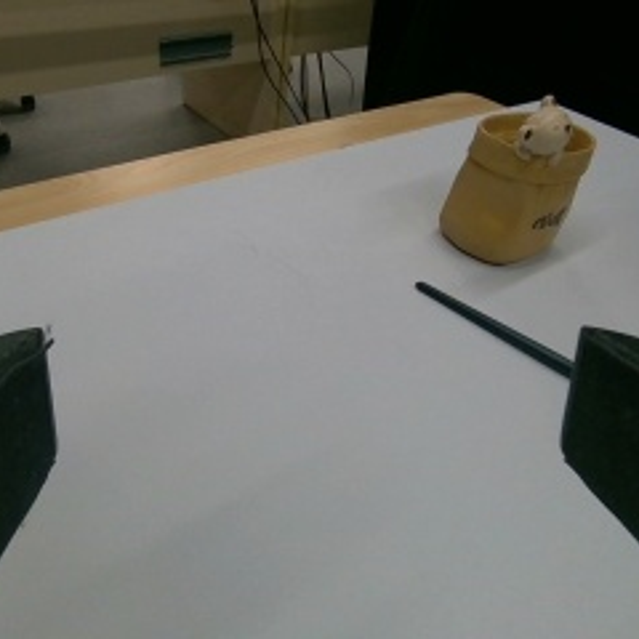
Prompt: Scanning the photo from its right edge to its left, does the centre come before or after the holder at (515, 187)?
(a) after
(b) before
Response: (a) after

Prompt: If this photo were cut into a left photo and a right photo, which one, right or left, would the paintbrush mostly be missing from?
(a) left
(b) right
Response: (a) left

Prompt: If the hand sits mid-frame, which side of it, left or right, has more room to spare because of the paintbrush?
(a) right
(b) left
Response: (b) left

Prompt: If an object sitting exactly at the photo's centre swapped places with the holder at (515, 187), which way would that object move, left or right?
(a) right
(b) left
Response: (a) right

